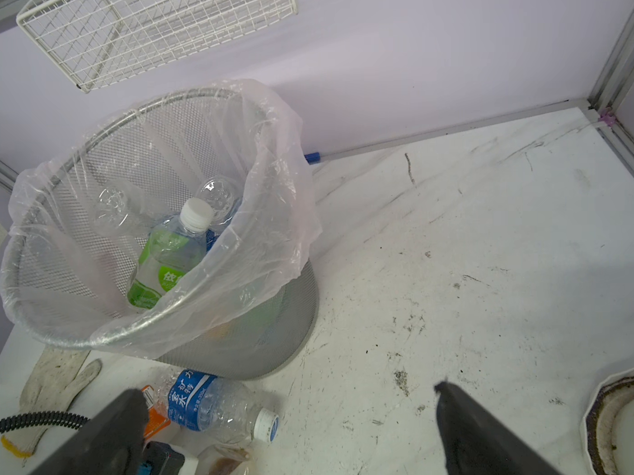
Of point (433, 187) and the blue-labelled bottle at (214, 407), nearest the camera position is the blue-labelled bottle at (214, 407).
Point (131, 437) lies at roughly 3.3 inches from the camera.
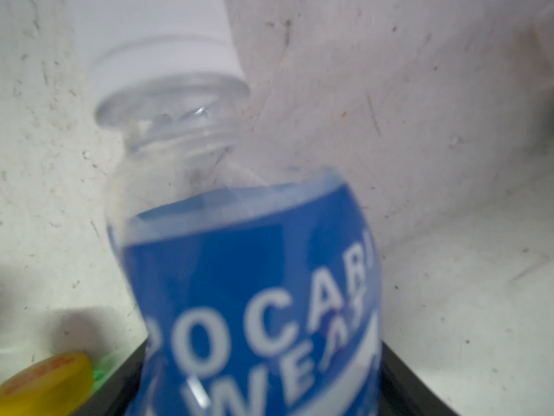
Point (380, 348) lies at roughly 3.2 inches from the camera.
